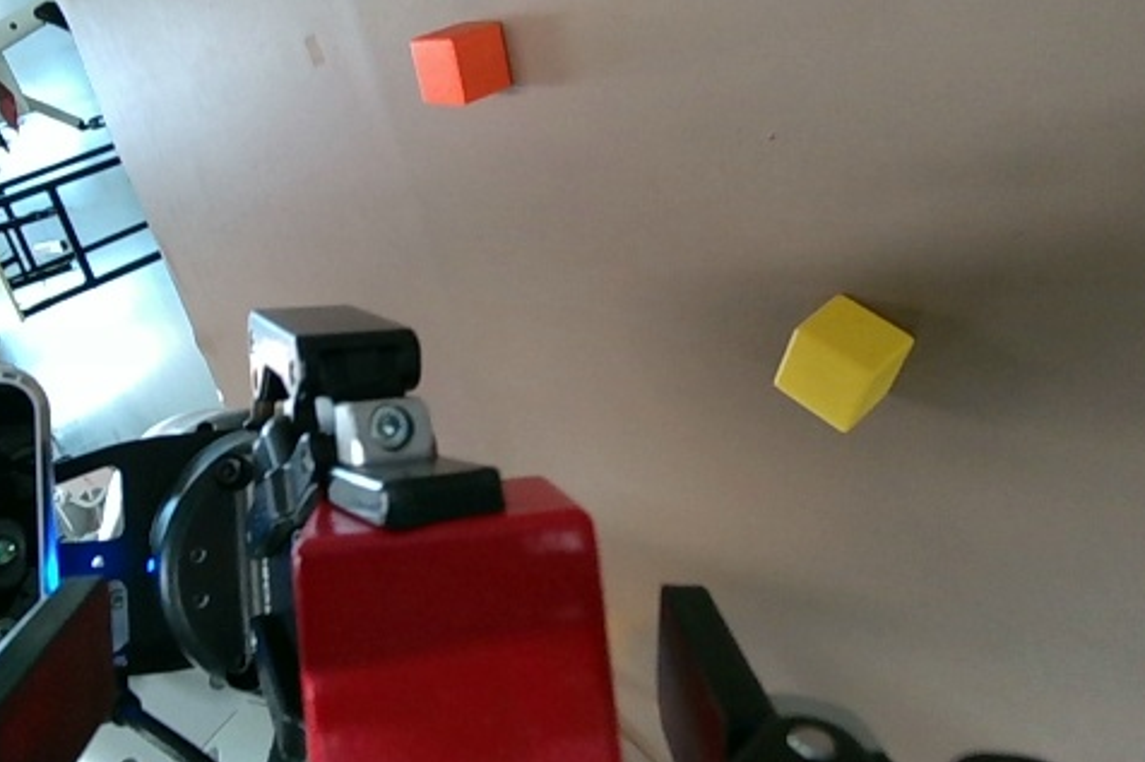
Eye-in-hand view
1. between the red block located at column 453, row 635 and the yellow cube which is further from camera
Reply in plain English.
The farther one is the yellow cube.
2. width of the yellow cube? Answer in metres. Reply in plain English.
0.058 meters or so.
